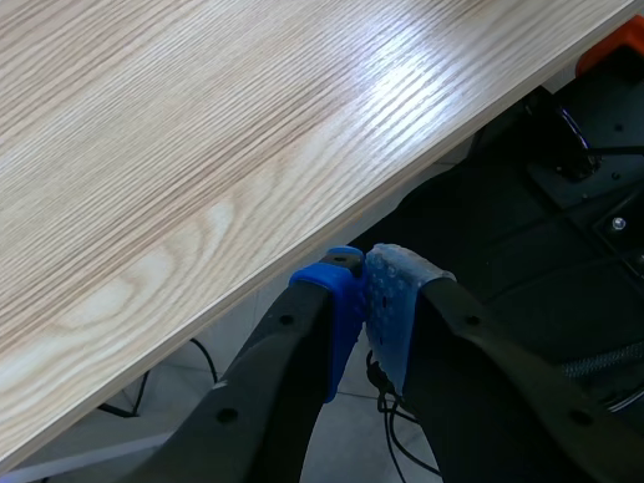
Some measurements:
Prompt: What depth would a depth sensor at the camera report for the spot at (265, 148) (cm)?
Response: around 20.0 cm

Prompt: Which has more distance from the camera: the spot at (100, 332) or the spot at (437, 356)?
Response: the spot at (100, 332)

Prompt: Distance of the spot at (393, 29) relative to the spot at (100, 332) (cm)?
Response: around 17.1 cm

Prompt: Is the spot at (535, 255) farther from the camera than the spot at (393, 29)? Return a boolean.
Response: true

